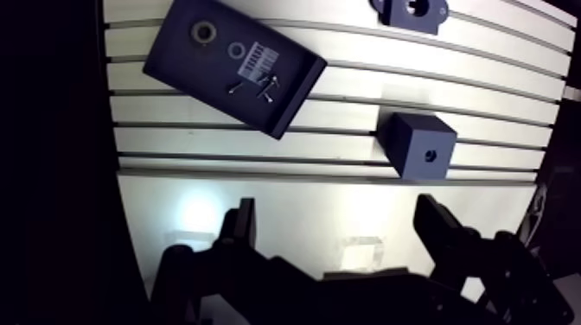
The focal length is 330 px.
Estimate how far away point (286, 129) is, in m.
0.48
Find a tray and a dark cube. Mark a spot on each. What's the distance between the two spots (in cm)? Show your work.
Tray: at (181, 64), depth ~ 41.9 cm
Dark cube: at (418, 145), depth ~ 41.8 cm
Difference across the image ~ 33.7 cm
Depth difference = 41.9 - 41.8 = 0.1 cm
Straight-line distance = sqrt(difference across the image**2 + depth difference**2) = sqrt(33.7**2 + 0.1**2) = 33.7 cm
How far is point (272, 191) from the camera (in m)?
0.51
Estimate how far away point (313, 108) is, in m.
0.46
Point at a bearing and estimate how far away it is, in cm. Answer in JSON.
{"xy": [205, 32], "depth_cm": 40.0}
